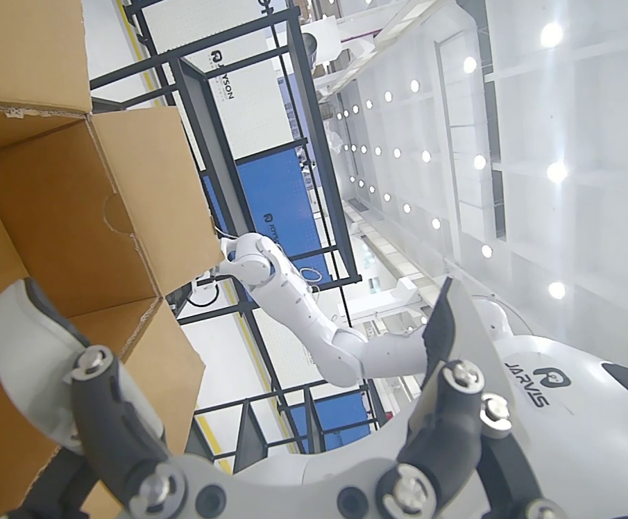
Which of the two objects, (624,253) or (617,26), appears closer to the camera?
(617,26)

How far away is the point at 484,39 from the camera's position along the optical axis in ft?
15.325

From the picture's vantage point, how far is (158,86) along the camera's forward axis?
2.687 m

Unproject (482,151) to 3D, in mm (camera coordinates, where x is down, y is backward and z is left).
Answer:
(-1606, -5159, -2516)

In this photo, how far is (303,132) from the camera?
9.659ft

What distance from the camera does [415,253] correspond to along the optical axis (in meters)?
6.852

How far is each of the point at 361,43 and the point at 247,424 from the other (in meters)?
6.206

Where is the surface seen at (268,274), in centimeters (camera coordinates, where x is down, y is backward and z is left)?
(3.2, -69.1, 9.6)

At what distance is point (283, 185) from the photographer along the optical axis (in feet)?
10.107

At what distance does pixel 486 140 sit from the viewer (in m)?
5.069

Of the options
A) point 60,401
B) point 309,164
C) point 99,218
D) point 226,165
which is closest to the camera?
point 60,401

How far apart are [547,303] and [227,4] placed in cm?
547.6

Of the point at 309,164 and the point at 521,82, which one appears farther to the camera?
the point at 521,82

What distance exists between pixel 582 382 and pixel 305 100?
914 mm

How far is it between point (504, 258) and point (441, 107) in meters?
2.599

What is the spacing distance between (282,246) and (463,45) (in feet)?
13.407

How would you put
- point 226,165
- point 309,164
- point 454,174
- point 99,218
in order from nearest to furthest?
point 99,218, point 226,165, point 309,164, point 454,174

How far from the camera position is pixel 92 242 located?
0.377 meters

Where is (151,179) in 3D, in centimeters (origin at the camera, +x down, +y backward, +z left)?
(-10.0, -40.0, 20.3)

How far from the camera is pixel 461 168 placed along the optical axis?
5.587 meters

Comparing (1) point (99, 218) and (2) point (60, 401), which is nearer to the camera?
(2) point (60, 401)

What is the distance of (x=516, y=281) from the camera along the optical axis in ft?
17.575

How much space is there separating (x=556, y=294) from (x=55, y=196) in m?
5.812
